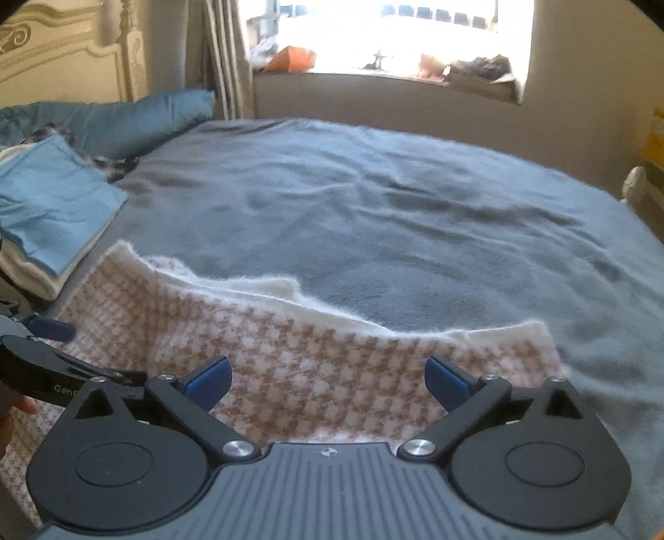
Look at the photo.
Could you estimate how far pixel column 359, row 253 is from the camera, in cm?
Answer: 35.2 cm.
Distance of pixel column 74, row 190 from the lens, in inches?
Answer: 14.5 in.
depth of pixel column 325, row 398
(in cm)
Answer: 16.9 cm.
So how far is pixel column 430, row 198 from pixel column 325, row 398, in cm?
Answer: 38.0 cm.
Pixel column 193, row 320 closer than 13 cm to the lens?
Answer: No.
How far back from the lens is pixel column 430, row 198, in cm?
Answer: 45.0 cm.
